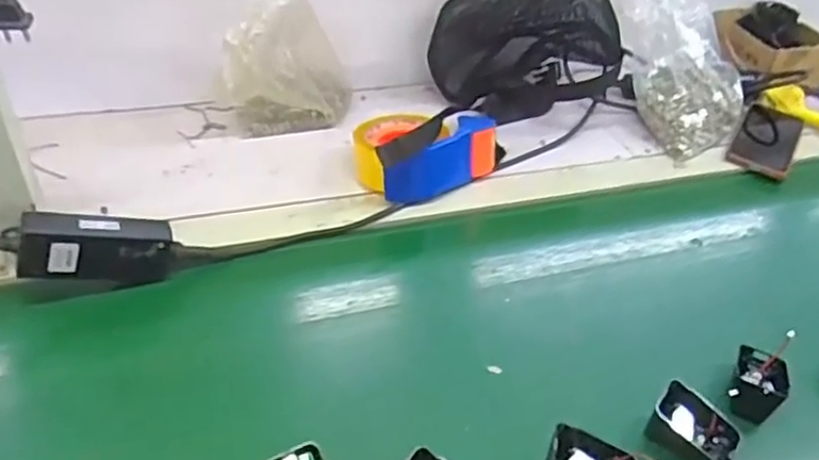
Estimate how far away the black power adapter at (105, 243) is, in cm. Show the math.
Opposite edges: (17, 246), (173, 254)
Actual size: about 13.3 cm
Size in pixels = sqrt((173 - 17)^2 + (254 - 246)^2) = 156 px
Focal length: about 690 px
Distance = focal length * actual size / size in pixels = 690 * 13.3 / 156 = 58.8 cm
